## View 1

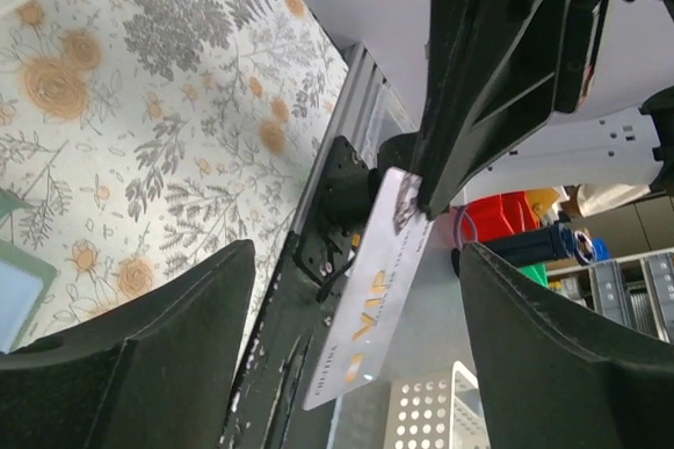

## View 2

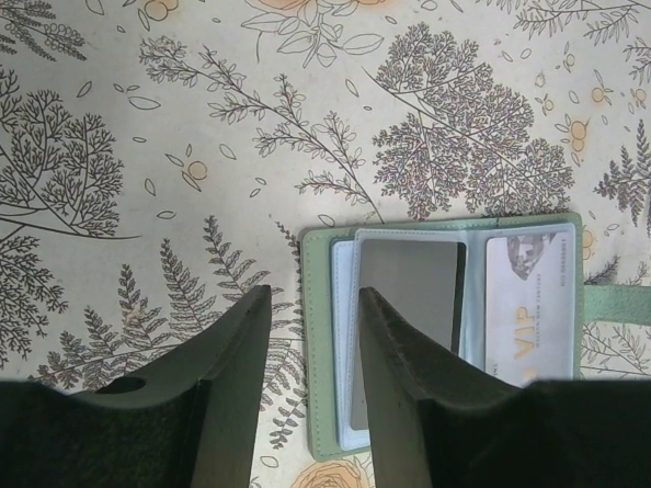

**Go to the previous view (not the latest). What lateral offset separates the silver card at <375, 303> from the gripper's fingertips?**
0.6 centimeters to the right

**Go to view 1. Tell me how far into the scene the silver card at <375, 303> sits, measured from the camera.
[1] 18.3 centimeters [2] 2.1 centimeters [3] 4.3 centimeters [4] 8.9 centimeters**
[1] 18.3 centimeters

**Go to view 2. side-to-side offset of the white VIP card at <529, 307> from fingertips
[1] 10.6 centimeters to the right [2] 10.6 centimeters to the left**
[1] 10.6 centimeters to the right

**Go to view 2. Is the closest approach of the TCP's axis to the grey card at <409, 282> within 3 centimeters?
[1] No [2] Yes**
[1] No

